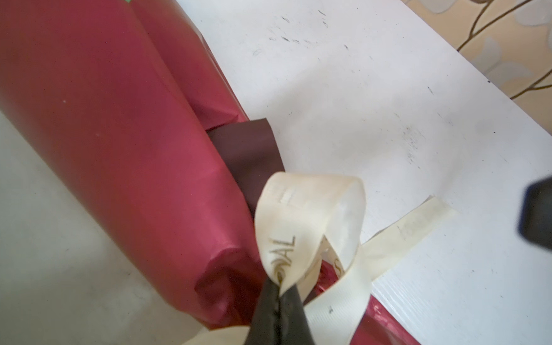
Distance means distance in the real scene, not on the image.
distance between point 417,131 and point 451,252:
5.3 inches
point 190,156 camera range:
3.8 inches
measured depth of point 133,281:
5.2 inches
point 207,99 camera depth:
4.6 inches
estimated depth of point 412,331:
6.5 inches
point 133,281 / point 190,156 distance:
3.6 inches
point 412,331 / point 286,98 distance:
8.7 inches
